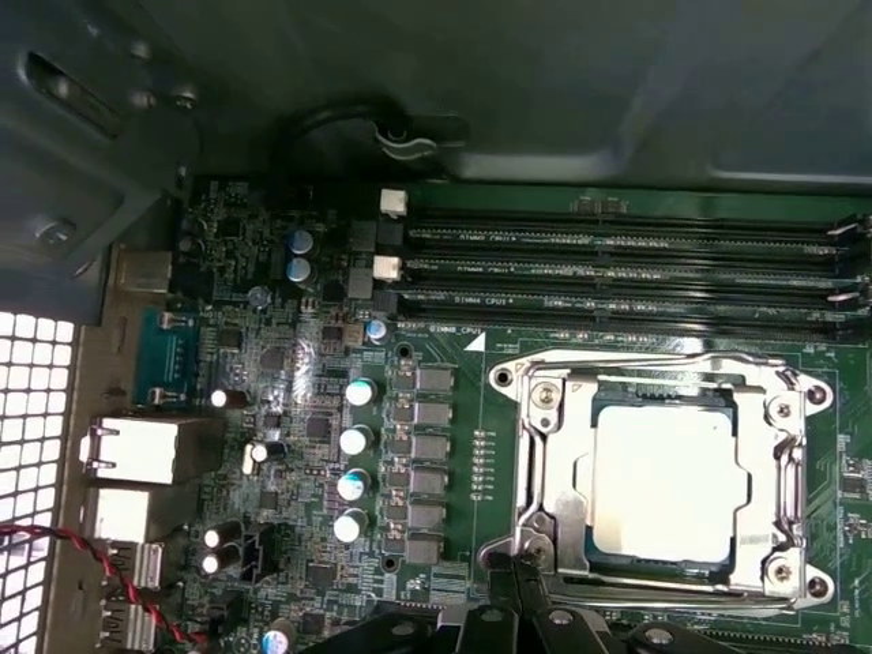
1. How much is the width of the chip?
Close to 4.4 centimeters.
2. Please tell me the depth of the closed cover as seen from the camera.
About 16.2 centimeters from the camera.
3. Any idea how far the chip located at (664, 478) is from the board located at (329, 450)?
Just about 10.1 centimeters.
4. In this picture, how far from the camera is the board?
The depth is 17.3 centimeters.
